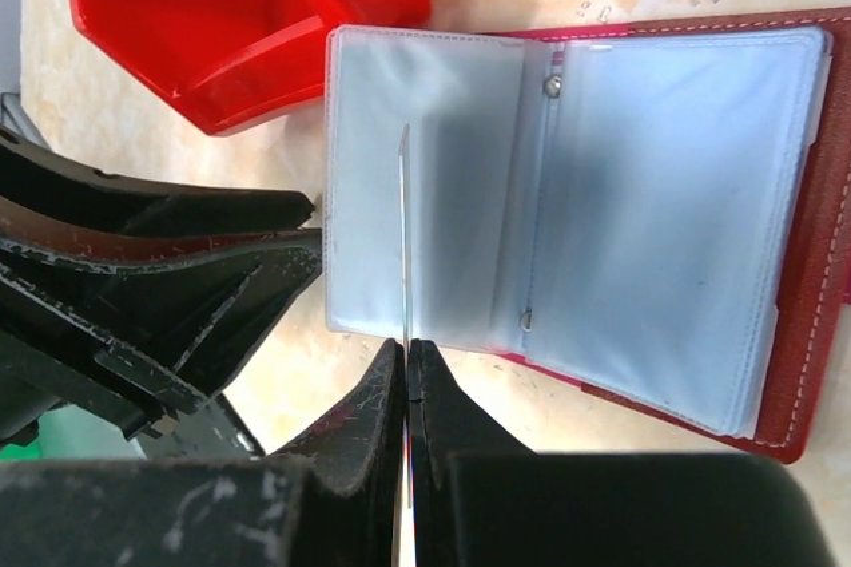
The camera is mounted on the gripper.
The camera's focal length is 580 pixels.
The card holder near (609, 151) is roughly 12.4 centimeters across.
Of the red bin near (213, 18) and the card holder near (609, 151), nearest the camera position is the card holder.
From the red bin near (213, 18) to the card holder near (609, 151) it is 18.1 centimeters.
